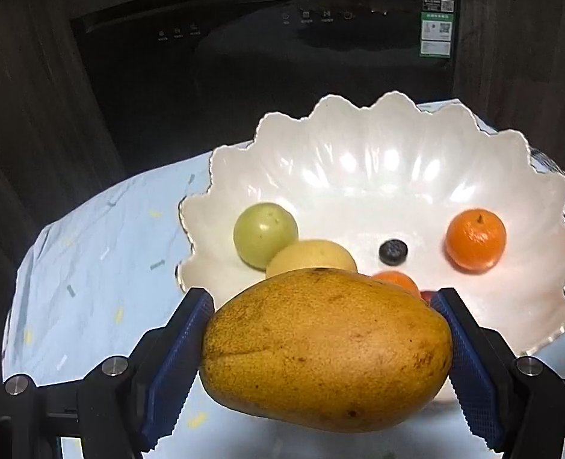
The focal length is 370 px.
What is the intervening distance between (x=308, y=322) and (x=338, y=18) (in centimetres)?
44.9

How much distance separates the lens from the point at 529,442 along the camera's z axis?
0.160 ft

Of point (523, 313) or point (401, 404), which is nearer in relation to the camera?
point (401, 404)

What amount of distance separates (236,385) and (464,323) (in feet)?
0.214

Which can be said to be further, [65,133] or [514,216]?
[65,133]

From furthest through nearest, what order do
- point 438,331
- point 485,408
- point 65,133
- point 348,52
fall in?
point 65,133 → point 348,52 → point 438,331 → point 485,408

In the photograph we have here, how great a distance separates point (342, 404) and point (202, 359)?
0.148 ft

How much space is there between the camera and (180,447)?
0.669ft

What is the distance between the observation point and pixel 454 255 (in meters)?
0.249

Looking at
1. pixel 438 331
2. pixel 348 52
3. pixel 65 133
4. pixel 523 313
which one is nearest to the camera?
pixel 438 331

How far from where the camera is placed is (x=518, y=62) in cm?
40.9

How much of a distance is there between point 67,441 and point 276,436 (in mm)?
154

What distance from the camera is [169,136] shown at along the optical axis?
0.614 metres

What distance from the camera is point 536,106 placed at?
1.479 feet

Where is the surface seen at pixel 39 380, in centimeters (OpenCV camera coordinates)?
(-19.9, 12.5, 23.6)

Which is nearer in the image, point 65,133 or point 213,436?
point 213,436

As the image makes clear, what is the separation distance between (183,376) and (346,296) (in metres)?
0.049

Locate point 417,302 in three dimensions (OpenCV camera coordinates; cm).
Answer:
(3.7, 2.1, 9.7)

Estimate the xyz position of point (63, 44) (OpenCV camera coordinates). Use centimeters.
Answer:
(-38.0, -29.6, 49.0)

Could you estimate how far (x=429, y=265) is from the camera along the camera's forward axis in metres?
0.267

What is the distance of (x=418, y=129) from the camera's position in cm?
31.9

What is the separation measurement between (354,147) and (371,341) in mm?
273

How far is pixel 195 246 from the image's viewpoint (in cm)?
24.5
